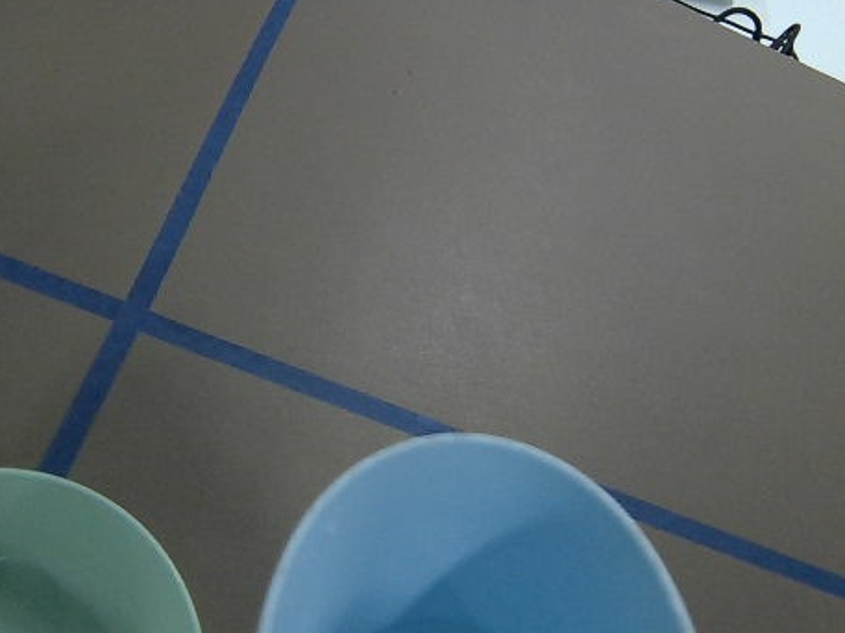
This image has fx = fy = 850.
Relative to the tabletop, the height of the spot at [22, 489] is 4 centimeters.
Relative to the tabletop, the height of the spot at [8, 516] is 3 centimeters.
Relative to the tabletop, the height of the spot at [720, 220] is 0 centimeters.
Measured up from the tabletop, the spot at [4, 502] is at 4 centimeters.
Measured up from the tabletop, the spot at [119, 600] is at 2 centimeters.
